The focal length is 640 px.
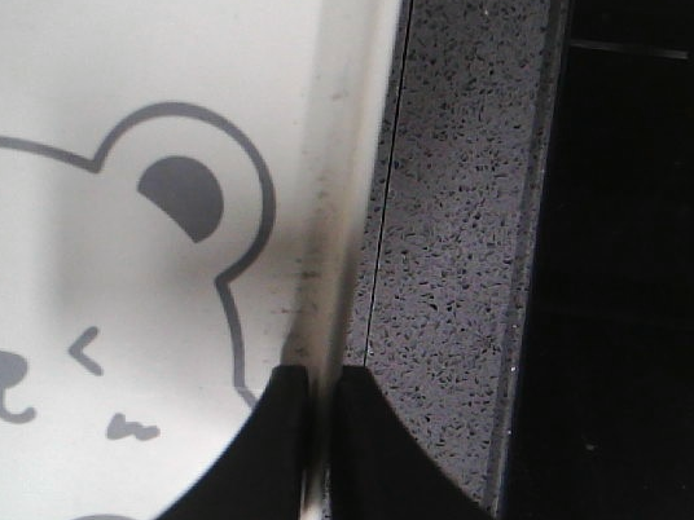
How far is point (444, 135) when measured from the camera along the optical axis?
0.860 feet

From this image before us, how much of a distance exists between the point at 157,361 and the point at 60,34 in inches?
2.59

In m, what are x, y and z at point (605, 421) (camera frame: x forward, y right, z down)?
(0.259, 0.101, 0.063)

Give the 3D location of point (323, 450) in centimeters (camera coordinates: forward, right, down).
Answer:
(11.1, -0.4, 3.3)

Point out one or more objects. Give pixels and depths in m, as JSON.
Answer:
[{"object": "bear drawing", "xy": [52, 352], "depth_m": 0.131}]

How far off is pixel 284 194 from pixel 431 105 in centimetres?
15.4

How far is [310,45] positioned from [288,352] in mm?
59

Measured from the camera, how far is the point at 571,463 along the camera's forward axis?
26.0 centimetres

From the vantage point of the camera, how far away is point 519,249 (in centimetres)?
26.3

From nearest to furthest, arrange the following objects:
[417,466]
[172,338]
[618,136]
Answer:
1. [417,466]
2. [172,338]
3. [618,136]

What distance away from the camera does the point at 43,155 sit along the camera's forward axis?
0.124m

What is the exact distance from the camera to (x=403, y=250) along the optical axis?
263 mm

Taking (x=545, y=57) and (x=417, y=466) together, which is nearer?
(x=417, y=466)

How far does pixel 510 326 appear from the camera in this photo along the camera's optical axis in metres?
0.264

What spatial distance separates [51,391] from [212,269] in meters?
0.044

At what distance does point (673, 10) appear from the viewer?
0.837 ft

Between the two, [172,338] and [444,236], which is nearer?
[172,338]

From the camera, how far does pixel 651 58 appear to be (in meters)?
0.256
